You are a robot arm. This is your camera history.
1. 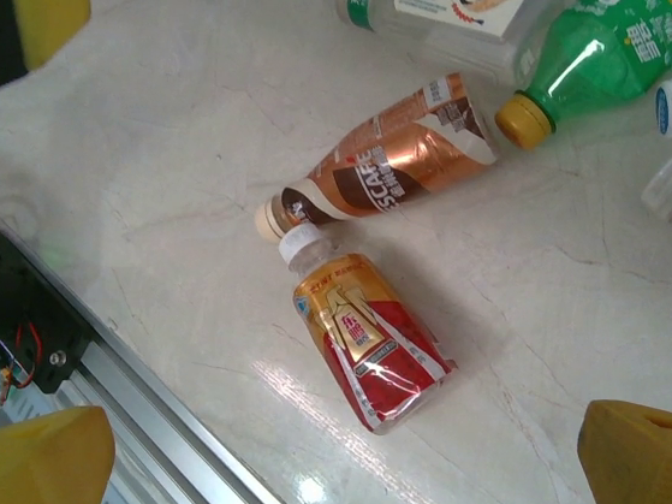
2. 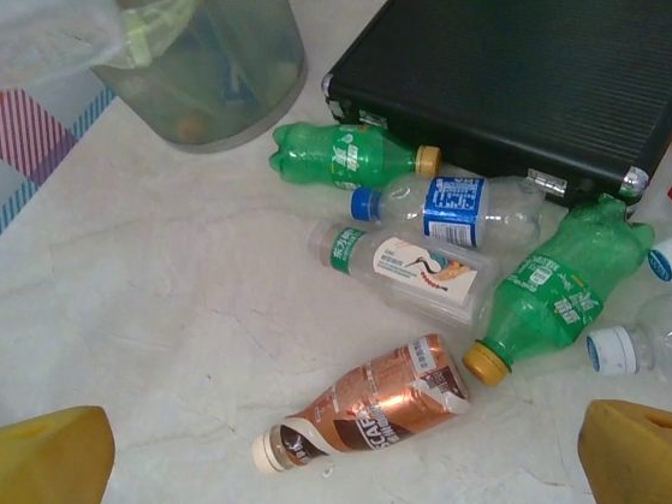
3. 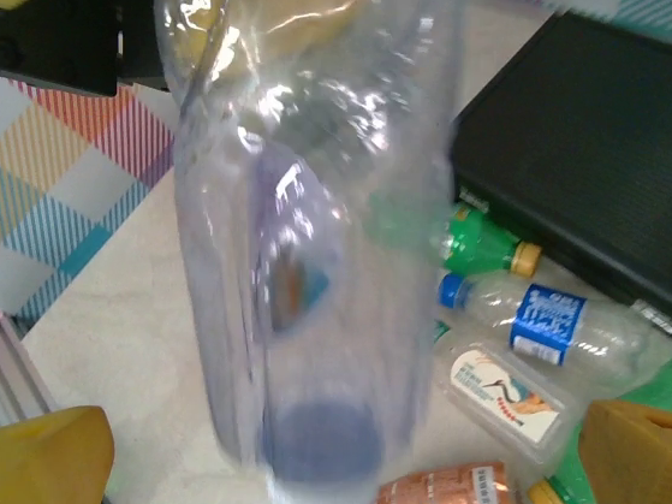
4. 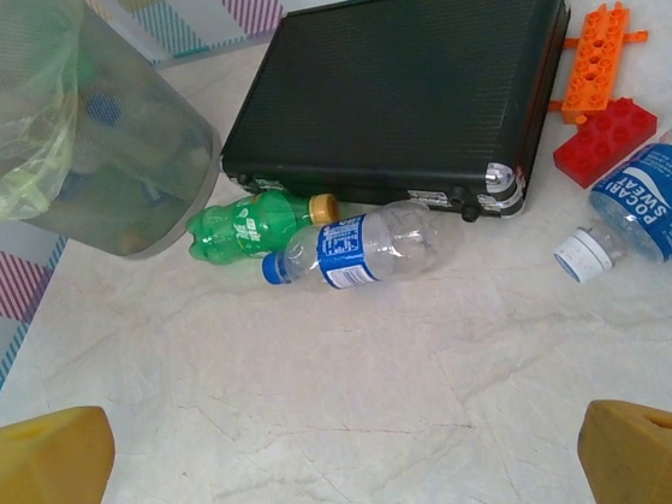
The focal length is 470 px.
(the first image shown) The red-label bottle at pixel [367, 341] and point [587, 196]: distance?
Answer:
15.6 centimeters
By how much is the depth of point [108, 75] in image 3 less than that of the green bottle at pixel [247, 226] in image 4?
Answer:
30.7 centimeters
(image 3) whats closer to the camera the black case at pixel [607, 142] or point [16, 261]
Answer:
The black case at pixel [607, 142]
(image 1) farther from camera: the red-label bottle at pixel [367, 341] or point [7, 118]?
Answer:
Point [7, 118]
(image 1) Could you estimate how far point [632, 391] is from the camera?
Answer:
25.1 centimeters
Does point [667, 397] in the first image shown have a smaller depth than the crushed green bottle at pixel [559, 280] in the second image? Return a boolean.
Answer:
True
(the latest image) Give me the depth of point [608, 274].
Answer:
32.1 centimeters
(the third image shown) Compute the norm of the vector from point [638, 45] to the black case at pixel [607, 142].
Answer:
10.3 centimeters
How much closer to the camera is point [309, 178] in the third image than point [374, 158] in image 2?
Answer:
34.3 centimeters
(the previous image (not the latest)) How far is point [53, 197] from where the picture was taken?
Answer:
62.9 centimeters
